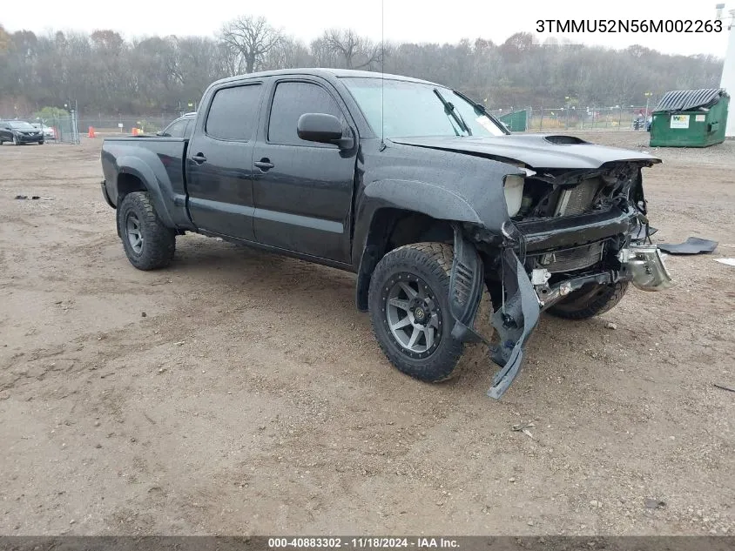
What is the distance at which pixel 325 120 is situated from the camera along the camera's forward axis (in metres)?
3.76

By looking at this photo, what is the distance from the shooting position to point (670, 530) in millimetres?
2417

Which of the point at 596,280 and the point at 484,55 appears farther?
the point at 484,55

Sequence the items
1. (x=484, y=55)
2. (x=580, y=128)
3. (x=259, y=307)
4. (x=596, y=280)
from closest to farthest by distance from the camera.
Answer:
(x=596, y=280) < (x=259, y=307) < (x=580, y=128) < (x=484, y=55)

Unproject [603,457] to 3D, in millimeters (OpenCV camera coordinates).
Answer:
(1183, 910, 2919)

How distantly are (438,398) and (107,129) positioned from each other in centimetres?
5456

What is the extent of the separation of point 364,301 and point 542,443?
4.98 feet

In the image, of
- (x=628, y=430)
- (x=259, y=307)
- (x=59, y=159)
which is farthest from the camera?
(x=59, y=159)

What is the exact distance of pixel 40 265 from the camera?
6.58 meters

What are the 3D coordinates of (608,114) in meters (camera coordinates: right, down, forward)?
(17.58, -11.76, 42.61)

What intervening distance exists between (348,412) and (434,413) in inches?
19.4

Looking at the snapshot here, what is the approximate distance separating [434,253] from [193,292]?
2.97 metres

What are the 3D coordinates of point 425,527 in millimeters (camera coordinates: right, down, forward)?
(244, 1062, 2455)

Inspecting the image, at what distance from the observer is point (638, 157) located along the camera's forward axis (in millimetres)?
3579

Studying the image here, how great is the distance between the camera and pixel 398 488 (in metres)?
2.71

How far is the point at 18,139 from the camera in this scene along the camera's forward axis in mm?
30264

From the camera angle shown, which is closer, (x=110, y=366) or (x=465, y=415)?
(x=465, y=415)

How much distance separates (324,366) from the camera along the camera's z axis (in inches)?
155

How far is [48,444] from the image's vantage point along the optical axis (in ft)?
10.1

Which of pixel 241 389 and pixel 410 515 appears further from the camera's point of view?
pixel 241 389

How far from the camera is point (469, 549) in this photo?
234cm

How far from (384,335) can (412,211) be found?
2.70ft

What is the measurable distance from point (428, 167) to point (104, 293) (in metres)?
3.64
